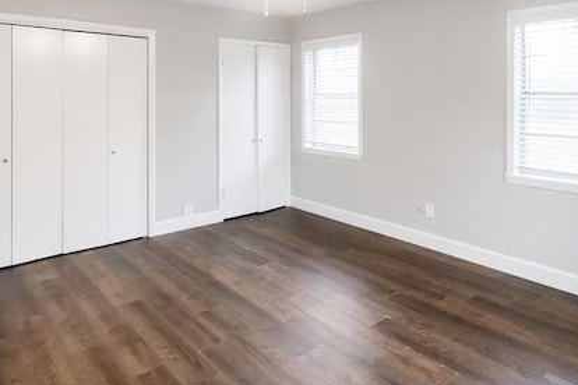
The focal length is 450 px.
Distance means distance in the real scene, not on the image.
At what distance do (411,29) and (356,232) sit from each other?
219 centimetres

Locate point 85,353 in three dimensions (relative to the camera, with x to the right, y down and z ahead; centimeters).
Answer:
(-115, 91, 268)

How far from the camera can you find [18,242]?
4051 mm

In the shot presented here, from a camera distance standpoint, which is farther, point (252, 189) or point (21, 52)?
point (252, 189)

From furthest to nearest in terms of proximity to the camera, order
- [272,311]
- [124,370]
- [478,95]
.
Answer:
[478,95]
[272,311]
[124,370]

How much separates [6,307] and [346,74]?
12.6 feet

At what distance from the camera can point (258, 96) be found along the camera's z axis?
5.50 m

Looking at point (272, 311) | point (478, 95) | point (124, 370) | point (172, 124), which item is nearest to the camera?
point (124, 370)

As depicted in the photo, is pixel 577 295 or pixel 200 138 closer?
pixel 577 295

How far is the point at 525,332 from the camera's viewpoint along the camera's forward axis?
2831 mm

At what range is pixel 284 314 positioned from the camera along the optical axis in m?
3.10

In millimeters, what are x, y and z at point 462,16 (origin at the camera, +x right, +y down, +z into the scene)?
(1541, -1567, 3788)

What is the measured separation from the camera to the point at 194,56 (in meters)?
4.84

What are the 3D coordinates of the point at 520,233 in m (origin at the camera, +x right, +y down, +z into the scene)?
(1.90, 0.33, 3.66)

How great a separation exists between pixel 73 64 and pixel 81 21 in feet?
1.33

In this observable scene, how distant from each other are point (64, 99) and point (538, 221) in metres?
4.21

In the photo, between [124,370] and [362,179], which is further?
[362,179]

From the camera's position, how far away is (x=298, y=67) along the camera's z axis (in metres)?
5.63

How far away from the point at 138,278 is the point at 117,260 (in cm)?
54

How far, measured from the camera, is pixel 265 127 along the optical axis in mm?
5633

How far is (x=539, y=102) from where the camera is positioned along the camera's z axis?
3435 mm

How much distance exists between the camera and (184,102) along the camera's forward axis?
4849 mm

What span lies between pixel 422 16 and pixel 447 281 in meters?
2.45
